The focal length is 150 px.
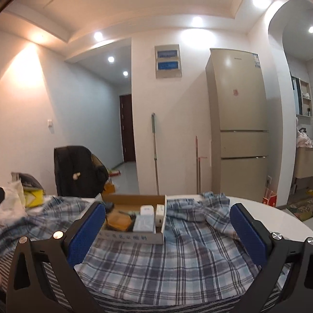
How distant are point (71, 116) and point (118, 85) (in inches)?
98.69

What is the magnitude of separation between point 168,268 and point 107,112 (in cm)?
397.3

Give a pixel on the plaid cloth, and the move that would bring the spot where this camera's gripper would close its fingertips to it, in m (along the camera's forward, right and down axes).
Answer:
[191,252], offset (0.137, 0.062, 0.167)

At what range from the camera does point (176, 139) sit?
176.2 cm

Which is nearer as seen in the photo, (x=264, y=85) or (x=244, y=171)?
(x=244, y=171)

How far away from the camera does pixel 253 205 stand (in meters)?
0.406

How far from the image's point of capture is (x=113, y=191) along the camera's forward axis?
2.401 meters

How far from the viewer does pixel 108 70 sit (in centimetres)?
288.7

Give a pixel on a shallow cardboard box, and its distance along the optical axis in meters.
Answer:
(131,236), 0.306 meters

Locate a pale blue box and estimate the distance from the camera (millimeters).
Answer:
(144, 222), 337 millimeters

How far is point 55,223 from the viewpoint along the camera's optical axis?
346 millimetres

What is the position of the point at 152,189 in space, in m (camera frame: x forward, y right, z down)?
(1.914, -0.061, 0.430)

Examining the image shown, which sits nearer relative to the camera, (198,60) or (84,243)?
(84,243)

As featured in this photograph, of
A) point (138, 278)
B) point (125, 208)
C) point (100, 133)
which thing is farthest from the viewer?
point (100, 133)

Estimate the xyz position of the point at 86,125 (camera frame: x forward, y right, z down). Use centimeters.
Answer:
(277.1, -144.6, -63.0)

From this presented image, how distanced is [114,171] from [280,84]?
3.631 meters

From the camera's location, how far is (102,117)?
136.46 inches

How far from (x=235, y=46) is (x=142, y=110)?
1.617 meters

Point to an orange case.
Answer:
(118, 221)

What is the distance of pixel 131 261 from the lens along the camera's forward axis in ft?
0.828

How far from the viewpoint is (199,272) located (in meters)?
0.207
